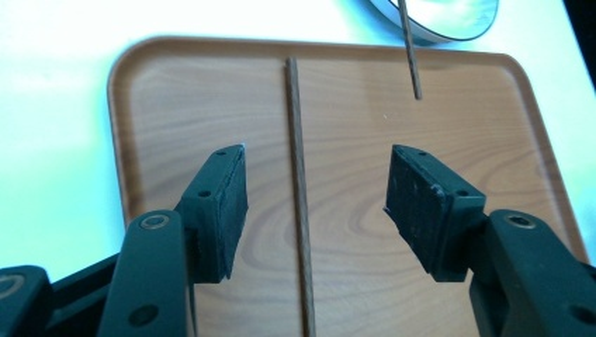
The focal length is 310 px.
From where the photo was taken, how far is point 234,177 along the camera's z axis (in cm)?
9.1

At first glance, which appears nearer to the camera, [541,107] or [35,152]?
[35,152]

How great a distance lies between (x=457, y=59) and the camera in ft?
0.93

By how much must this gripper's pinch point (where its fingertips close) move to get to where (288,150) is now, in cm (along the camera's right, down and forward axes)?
(-1.6, -1.3, 7.9)

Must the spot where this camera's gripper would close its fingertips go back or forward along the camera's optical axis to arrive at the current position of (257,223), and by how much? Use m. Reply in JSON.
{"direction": "forward", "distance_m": 0.060}

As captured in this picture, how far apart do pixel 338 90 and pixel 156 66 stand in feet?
0.38

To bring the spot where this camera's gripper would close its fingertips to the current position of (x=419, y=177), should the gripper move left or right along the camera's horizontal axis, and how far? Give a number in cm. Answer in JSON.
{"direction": "right", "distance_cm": 2.5}

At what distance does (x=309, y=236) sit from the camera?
0.18 m

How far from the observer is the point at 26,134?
0.14 meters

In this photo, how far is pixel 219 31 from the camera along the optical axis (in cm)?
19.1

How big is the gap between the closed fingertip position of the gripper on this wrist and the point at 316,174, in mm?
83

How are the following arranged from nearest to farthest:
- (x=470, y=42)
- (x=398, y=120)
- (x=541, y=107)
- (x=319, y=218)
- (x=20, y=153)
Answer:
1. (x=20, y=153)
2. (x=319, y=218)
3. (x=398, y=120)
4. (x=470, y=42)
5. (x=541, y=107)

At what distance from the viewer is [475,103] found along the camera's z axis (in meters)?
0.28

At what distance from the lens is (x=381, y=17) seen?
25.7cm

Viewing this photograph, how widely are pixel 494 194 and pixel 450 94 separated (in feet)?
0.32

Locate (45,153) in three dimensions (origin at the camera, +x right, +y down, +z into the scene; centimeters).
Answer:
(-11.7, -0.7, 14.1)

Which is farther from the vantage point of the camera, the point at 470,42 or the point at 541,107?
the point at 541,107

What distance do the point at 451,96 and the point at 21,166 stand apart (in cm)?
30.0

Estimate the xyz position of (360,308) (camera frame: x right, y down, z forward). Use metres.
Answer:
(0.039, 0.087, 0.190)

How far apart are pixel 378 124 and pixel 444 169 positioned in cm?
14.1

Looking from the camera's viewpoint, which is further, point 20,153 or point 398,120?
point 398,120

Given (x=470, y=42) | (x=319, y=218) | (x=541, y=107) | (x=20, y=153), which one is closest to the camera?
(x=20, y=153)

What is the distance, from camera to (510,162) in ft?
0.95

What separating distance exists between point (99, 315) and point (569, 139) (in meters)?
0.47

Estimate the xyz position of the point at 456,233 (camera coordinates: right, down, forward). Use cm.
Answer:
(4.1, 1.7, 7.8)

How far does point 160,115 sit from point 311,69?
0.10 metres

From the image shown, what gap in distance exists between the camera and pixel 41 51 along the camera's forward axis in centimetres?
14.8
